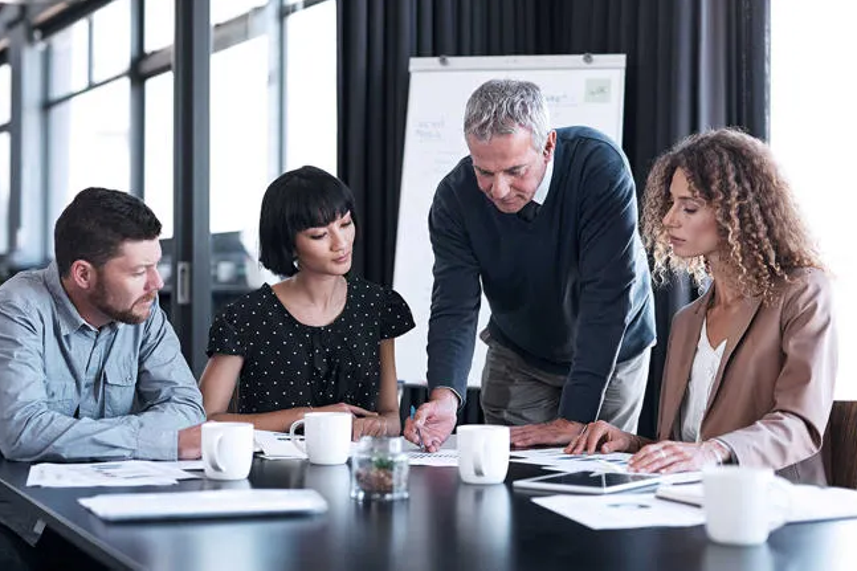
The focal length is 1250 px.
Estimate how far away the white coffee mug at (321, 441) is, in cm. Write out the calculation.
Edge pixels: (289, 434), (352, 434)
True size ≈ 9.5 cm
Size in pixels = 352 - 289 = 63 px
Depth = focal length × true size / size in pixels = 1250 × 9.5 / 63 = 188.5 cm
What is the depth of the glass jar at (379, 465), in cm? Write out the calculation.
Edge pixels: (379, 437), (379, 500)
True size ≈ 7.7 cm
Size in pixels = 500 - 437 = 63 px
Depth = focal length × true size / size in pixels = 1250 × 7.7 / 63 = 152.8 cm
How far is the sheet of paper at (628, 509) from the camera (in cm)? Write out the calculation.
Edge pixels: (553, 512), (702, 510)
True size ≈ 16.8 cm
Size in pixels = √((702 - 553)² + (512 - 510)²) = 149 px
Depth = focal length × true size / size in pixels = 1250 × 16.8 / 149 = 140.9 cm
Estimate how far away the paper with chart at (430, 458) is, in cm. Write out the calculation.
Edge pixels: (408, 458), (458, 458)
True size ≈ 7.7 cm
Size in pixels = 458 - 408 = 50 px
Depth = focal length × true size / size in pixels = 1250 × 7.7 / 50 = 192.5 cm
